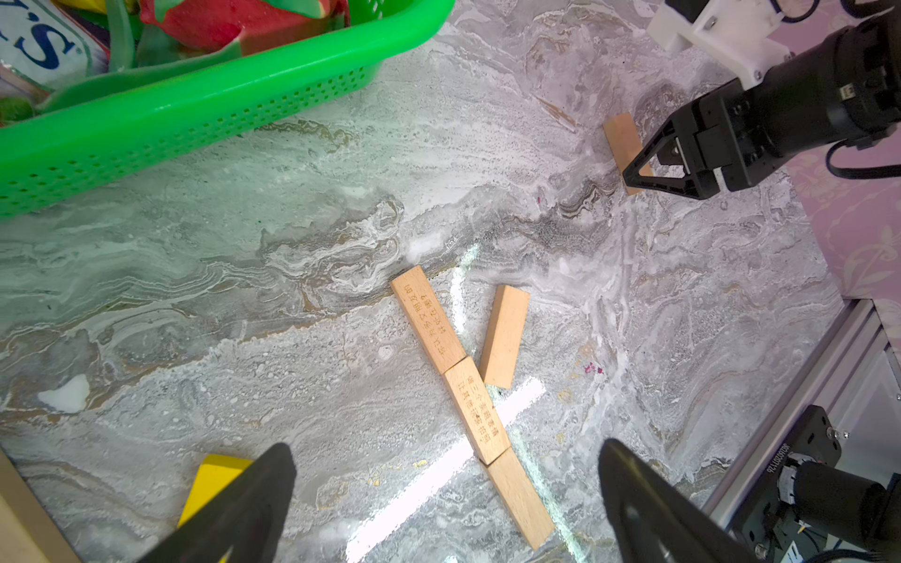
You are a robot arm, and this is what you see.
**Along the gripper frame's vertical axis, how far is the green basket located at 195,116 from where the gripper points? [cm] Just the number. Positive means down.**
-8.5

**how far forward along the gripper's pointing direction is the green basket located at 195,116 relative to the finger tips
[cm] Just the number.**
7.7

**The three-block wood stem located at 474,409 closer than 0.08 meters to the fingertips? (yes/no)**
No.

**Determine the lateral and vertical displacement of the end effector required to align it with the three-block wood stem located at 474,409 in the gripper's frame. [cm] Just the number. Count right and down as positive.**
2.1, 10.4

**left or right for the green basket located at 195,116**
left

